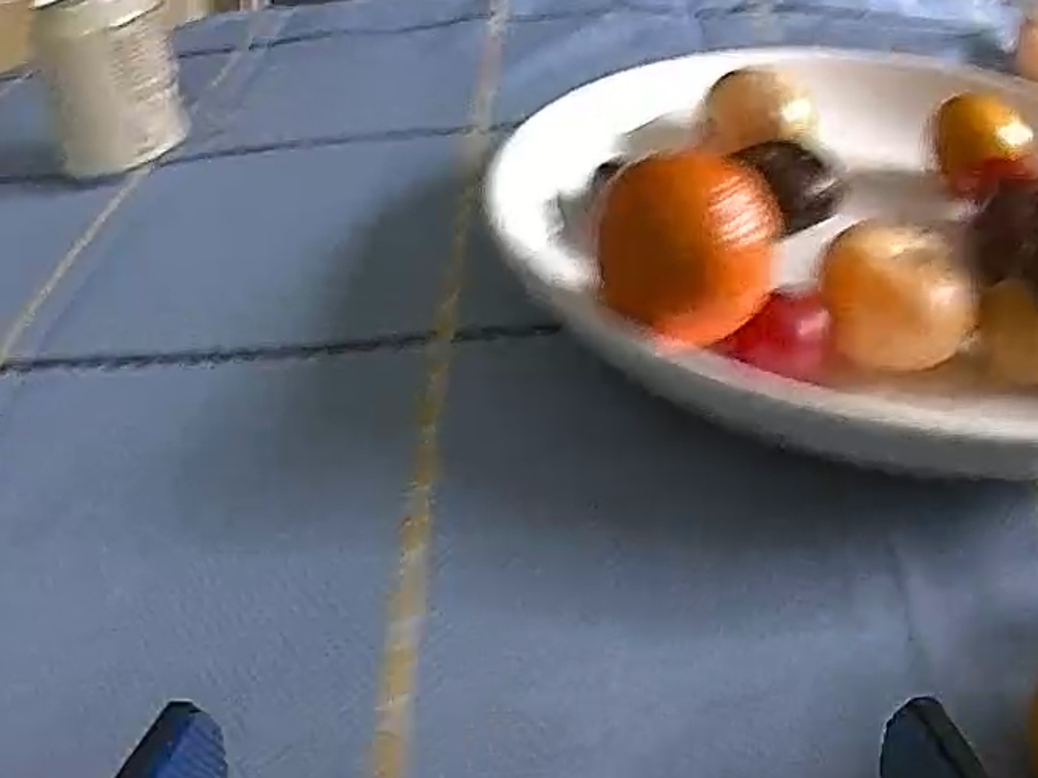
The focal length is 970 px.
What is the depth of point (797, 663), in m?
0.196
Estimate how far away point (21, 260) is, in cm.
34.9
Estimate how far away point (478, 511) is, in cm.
23.3
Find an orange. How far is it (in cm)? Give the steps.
Position in the image: (687, 222)
Edges: (674, 341), (698, 152)
Apparent size = √((698 − 674)² + (341 − 152)²) = 191 px
Real size ≈ 4.5 cm
Distance from the camera = focal length × real size ÷ apparent size = 970 × 4.5 ÷ 191 = 22.9 cm
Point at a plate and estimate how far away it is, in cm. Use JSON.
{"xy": [941, 422], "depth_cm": 19.1}
